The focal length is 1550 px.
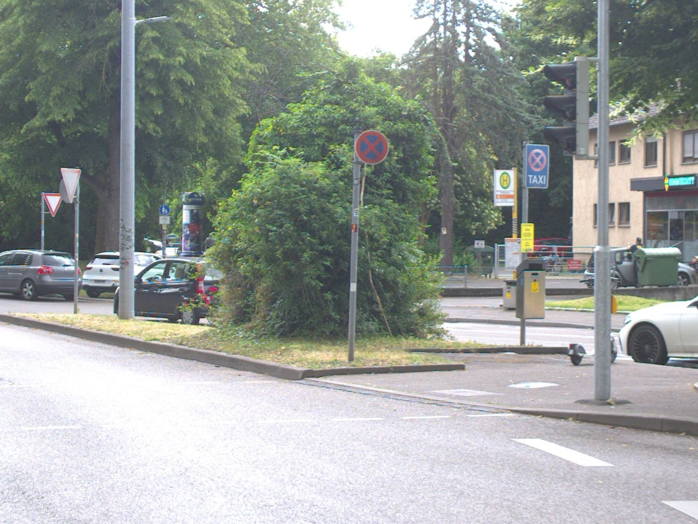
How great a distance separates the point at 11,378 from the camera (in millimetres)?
18145

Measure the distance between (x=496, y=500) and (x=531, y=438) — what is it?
138 inches

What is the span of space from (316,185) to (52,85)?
30699 mm

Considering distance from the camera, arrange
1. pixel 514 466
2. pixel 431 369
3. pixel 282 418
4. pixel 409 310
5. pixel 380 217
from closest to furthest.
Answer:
pixel 514 466
pixel 282 418
pixel 431 369
pixel 380 217
pixel 409 310

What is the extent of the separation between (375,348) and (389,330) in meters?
1.48

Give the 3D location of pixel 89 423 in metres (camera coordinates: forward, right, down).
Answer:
(13.47, -2.25, 1.39)

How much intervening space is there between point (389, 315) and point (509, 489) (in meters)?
13.7

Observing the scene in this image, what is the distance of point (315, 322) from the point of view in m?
22.5

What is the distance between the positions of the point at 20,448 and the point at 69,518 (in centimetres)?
315

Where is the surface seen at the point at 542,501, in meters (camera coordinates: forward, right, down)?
(9.67, 1.20, 1.48)

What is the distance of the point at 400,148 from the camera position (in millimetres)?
19123

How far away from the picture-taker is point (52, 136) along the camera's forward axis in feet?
185

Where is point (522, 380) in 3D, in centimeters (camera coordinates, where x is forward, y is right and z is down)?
(1813, 202, 138)

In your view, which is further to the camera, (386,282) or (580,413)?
(386,282)

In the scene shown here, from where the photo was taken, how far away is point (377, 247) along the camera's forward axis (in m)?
22.3

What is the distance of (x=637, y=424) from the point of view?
44.1ft

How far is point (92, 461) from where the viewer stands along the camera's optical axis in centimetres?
1104

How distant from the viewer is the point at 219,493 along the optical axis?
9647 mm

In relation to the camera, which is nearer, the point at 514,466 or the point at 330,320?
the point at 514,466

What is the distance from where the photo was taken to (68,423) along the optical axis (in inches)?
532

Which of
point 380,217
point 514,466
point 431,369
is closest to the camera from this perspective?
point 514,466

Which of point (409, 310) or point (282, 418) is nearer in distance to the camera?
point (282, 418)

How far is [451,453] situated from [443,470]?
93 centimetres
